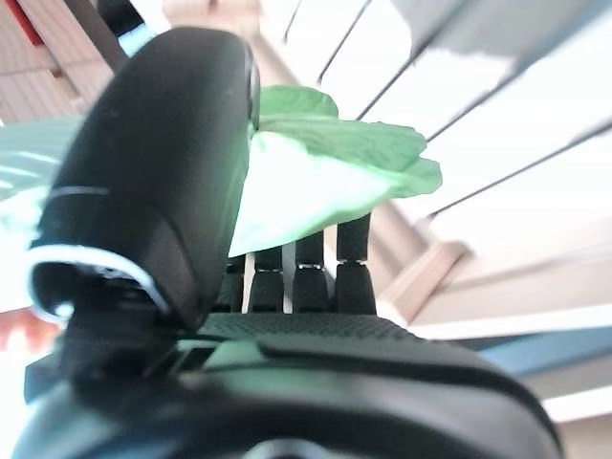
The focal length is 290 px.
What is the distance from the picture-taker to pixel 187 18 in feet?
1.08

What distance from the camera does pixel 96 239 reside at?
0.158 ft

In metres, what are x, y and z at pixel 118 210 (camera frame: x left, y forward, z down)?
(0.028, 0.051, -0.004)

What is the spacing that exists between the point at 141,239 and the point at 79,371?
0.03 metres

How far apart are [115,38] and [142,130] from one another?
15.95 inches

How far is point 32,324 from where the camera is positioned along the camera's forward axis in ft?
1.28

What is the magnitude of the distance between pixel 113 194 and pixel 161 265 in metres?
0.01

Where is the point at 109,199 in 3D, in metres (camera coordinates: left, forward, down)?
(0.030, 0.051, -0.006)

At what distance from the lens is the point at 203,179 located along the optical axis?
0.196ft

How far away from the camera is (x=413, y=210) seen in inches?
14.39

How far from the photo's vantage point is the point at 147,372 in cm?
5.3

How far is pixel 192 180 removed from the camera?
0.06m

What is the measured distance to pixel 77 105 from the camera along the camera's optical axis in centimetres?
30.8
